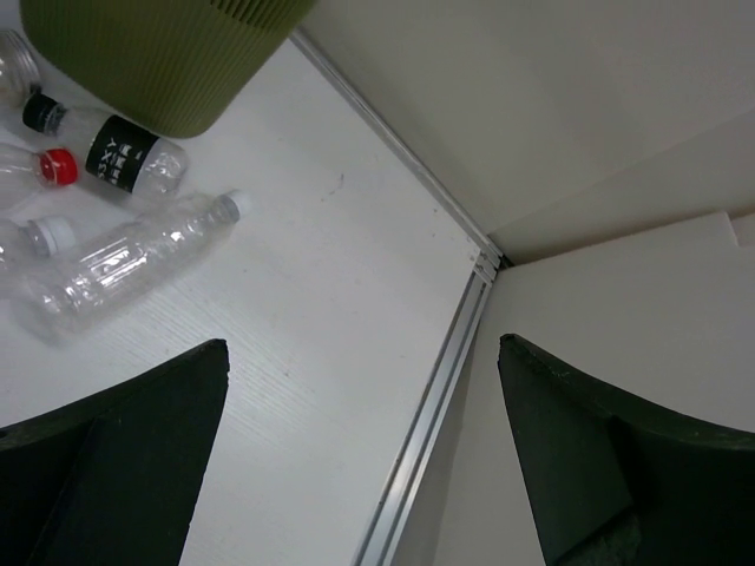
**Question:** Teleop here, how wide is the black-labelled bottle located at column 143, row 164 so I can set the jaws?
A) 19.0 centimetres B) 5.5 centimetres C) 10.2 centimetres D) 35.4 centimetres
**Answer:** B)

**Question:** Could you tell me how long the black label located at column 119, row 150 is in the real world?
A) 11.9 centimetres B) 5.8 centimetres
**Answer:** B)

**Question:** For this image, determine the depth of the lid located at column 59, row 168.
A) 40.3 centimetres B) 85.8 centimetres
**Answer:** A)

**Question:** What depth would a depth sensor at the camera report for the black label located at column 119, row 150?
A) 40.9 centimetres B) 14.6 centimetres C) 20.5 centimetres D) 29.0 centimetres
**Answer:** A)

